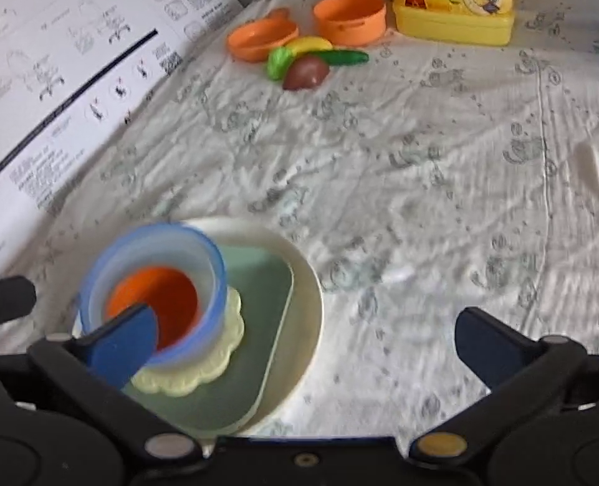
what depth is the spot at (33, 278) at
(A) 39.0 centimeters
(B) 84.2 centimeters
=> A
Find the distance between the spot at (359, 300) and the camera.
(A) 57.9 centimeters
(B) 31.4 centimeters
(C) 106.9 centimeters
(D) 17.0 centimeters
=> B
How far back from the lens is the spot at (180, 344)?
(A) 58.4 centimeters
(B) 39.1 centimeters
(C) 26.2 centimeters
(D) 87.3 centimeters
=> C
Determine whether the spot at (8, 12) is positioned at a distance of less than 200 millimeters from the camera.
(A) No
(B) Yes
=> A
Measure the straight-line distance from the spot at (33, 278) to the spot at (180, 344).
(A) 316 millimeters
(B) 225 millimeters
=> B
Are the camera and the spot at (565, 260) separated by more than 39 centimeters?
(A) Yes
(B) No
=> B
